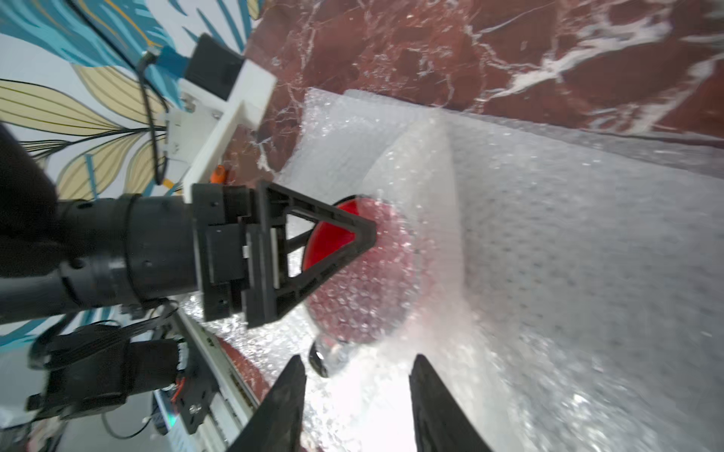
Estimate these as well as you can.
Question: How much do the fingers need to go left or right to get in line with the bubble wrap at (564, 319)?
Answer: 13.8 cm to the right.

Question: With 14 cm more along my pointing direction, would I still be short of the bubble wrap at (564, 319)? Write 1 for yes and 0 for no.
Answer: 0

